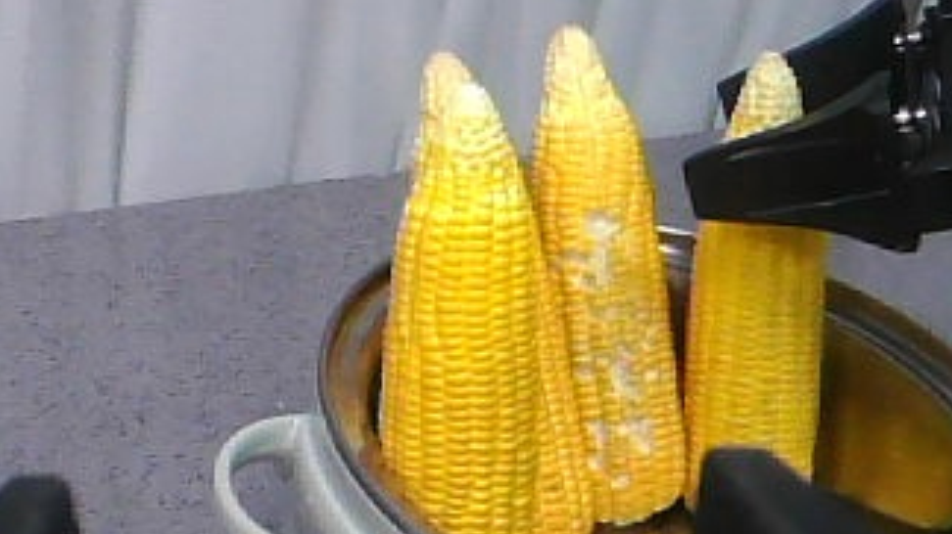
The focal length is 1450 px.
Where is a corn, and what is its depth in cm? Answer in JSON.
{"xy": [595, 189], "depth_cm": 52.2}
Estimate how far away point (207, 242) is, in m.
0.800
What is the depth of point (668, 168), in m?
0.967
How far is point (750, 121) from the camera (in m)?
0.503
